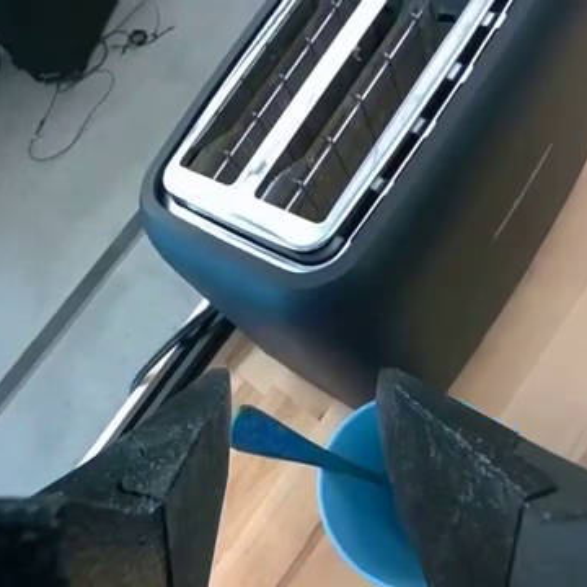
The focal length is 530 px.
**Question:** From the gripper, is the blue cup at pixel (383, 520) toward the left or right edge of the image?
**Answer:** right

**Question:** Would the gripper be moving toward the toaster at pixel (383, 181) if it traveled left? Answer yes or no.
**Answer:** no

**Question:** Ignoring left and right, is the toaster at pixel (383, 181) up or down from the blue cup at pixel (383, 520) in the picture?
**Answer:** up

